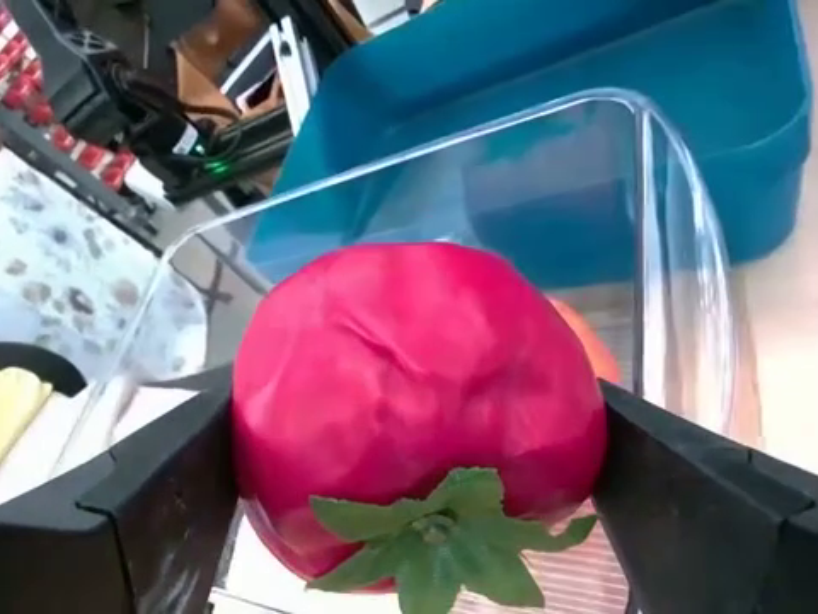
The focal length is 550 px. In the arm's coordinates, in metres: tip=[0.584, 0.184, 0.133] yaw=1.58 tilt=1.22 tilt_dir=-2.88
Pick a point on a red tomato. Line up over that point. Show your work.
Red tomato: at (418, 405)
Spot straight below the gripper: (413, 405)
Offset right in the image: about 0.012 m
Offset up in the image: about -0.017 m
Image right, in the arm's axes = (cos(yaw), sin(yaw)) = (cos(1.58), sin(1.58)) = (-0.009, 1.000)
Image up, in the arm's axes = (-sin(yaw), cos(yaw)) = (-1.000, -0.009)
Move = offset right * image right + offset up * image up = 0.012 * (-0.009, 1.000) + (-0.017) * (-1.000, -0.009) = (0.017, 0.012) m
Target = tip + move = (0.584, 0.184) + (0.017, 0.012) = (0.601, 0.196) m
Length of the move = sqrt(0.017^2 + 0.012^2) = 0.021 m
Lined up before the move (within 0.02 m)? 0.021 >= 0.02, so no
